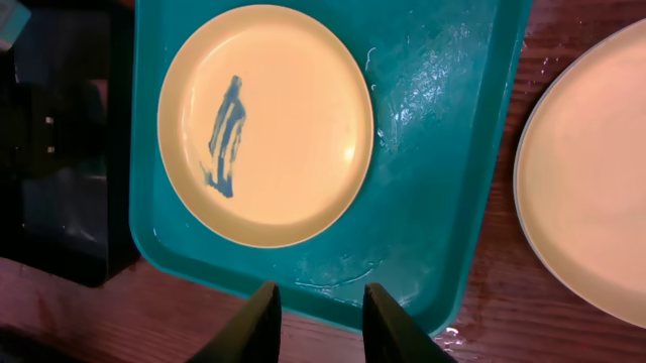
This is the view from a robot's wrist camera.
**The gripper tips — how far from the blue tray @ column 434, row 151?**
approx. 170mm

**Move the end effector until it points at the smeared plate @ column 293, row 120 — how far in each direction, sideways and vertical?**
left 23mm; up 6mm

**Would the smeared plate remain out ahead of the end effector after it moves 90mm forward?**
yep

